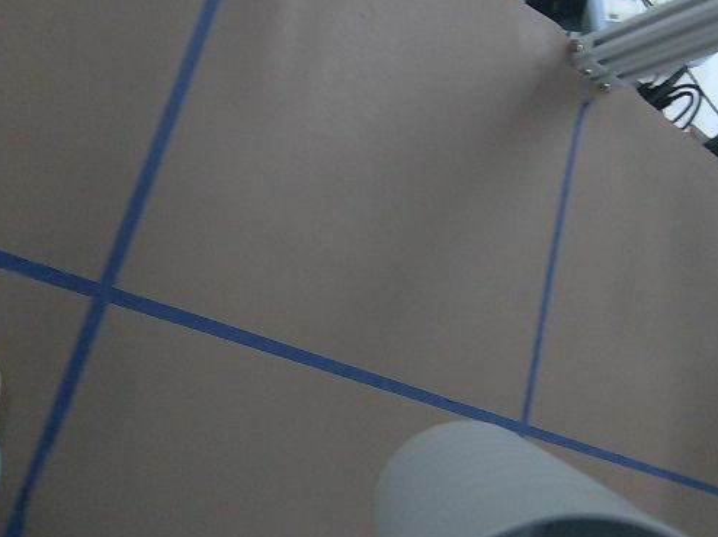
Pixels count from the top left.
As far as I can tell, the surface at <695, 386> is 0.800 m from the camera.
Of the surface at <654, 293> and the surface at <349, 241>, the one nearer the lens is the surface at <349, 241>.
As for the surface at <689, 349> and the surface at <332, 238>, the farther away is the surface at <689, 349>.
Looking through the camera, the surface at <339, 96> is about 0.538 m away.
The 3D distance between the surface at <332, 238> and the surface at <654, 293> comes to 0.429 m.
As the crow flies, the surface at <349, 241> to the surface at <695, 386> is 0.507 m.
The surface at <423, 344> appears at a camera distance of 0.566 m.
